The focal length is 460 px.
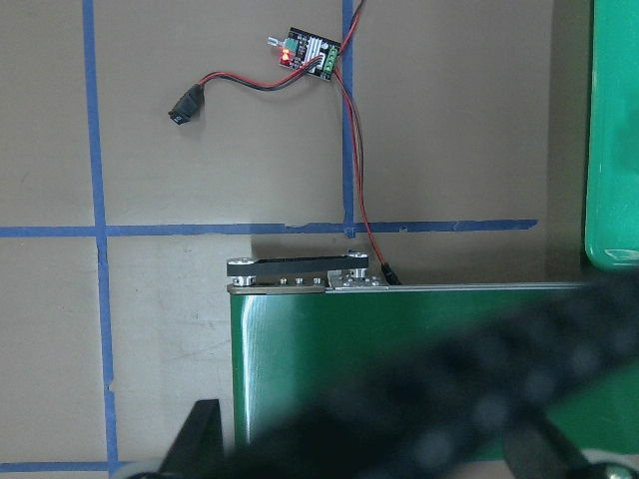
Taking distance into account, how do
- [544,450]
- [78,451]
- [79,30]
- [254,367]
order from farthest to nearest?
[78,451] > [79,30] > [254,367] > [544,450]

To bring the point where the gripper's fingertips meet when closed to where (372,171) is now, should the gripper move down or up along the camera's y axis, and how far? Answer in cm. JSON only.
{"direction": "up", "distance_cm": 12.6}

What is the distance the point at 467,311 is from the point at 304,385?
0.15m

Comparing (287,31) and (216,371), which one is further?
(216,371)

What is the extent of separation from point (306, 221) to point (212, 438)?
1.072 ft

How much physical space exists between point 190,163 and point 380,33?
219mm

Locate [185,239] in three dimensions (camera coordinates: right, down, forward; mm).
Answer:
(-133, -2, 450)

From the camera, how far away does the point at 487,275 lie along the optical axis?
460mm

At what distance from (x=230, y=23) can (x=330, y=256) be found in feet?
0.78

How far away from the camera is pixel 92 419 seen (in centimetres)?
46.4

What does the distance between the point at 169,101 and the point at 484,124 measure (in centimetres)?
30.2

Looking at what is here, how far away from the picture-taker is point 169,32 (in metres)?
0.43

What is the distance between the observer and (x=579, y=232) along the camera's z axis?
0.46 meters

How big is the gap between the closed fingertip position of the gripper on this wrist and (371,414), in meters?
0.03

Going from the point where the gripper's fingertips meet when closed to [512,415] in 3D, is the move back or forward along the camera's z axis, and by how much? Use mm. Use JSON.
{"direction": "back", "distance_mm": 25}

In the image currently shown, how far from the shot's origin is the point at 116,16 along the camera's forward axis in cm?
42.9

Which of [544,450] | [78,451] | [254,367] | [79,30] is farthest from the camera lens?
[78,451]

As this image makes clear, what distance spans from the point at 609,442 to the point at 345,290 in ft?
0.89

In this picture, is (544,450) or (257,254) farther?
(257,254)

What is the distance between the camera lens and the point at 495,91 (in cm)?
44.5

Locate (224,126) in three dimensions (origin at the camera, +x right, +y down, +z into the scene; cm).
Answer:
(-9.3, -11.0, 44.1)

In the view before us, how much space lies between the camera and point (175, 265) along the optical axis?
1.482 ft

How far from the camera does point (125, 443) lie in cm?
46.7

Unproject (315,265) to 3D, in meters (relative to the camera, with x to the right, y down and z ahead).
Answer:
(-0.006, 0.021, 0.401)

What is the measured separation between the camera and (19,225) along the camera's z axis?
0.45 metres

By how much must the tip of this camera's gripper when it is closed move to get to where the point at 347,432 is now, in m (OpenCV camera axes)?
(-0.003, 0.015, 0.014)

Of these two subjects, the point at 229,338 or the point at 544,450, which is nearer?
the point at 544,450
